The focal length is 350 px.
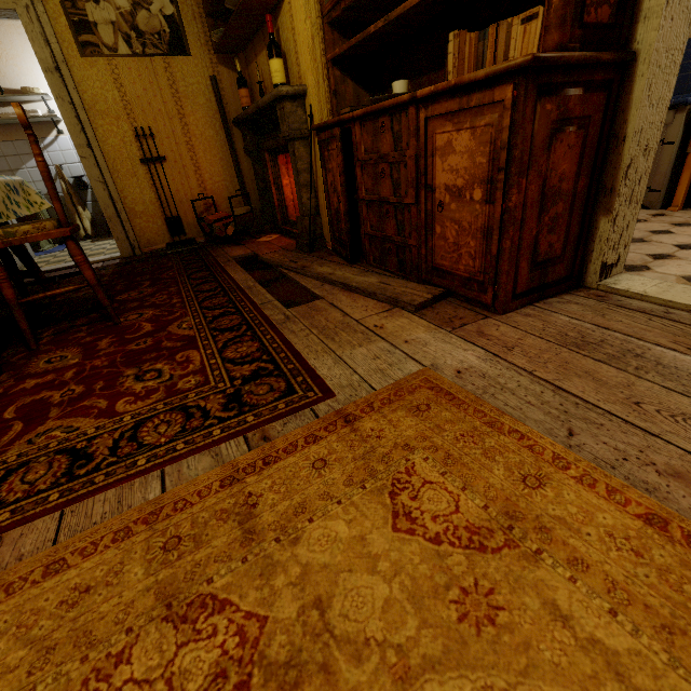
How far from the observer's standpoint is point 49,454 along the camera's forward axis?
111 cm

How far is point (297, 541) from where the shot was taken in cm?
75

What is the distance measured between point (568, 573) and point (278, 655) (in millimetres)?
539

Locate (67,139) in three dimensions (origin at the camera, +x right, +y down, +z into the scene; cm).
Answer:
(-425, -314, 528)

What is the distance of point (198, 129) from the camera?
3.81 metres

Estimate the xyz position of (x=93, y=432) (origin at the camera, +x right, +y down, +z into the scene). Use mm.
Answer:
(-861, 297, 1180)

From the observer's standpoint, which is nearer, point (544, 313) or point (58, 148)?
point (544, 313)

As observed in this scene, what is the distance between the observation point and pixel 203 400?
4.17 ft

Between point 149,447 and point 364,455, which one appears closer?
point 364,455

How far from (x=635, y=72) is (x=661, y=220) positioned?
1.89m

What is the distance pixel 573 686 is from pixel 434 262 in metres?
1.71

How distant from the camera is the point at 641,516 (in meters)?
0.71

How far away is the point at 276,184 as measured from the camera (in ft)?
12.9

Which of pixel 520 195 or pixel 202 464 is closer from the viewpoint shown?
pixel 202 464

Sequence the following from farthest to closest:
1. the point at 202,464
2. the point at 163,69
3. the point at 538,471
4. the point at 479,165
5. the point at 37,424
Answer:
the point at 163,69
the point at 479,165
the point at 37,424
the point at 202,464
the point at 538,471

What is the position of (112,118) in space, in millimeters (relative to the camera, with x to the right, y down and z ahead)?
(-2333, -2279, 3465)

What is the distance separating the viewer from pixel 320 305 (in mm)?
1987

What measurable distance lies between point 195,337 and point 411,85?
7.02 ft

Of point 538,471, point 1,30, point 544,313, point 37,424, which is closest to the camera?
point 538,471

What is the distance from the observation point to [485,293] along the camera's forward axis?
166 cm

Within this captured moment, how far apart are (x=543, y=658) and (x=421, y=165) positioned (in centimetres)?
185

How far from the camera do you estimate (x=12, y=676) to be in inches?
23.6

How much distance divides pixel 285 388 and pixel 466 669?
915 millimetres
